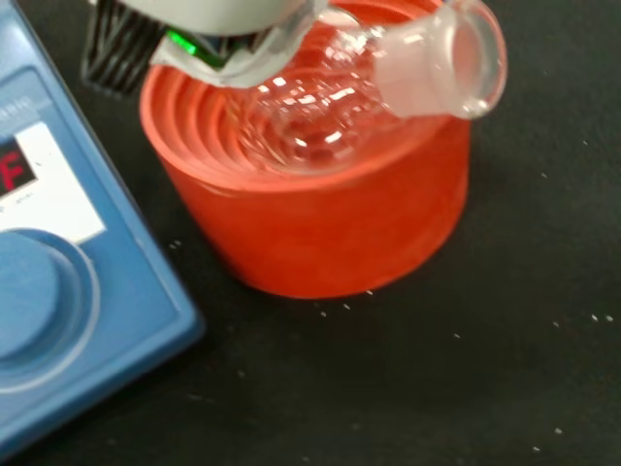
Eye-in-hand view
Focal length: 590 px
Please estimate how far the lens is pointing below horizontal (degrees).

Approximately 51 deg

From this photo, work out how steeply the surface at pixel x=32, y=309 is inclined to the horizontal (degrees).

Approximately 26 deg

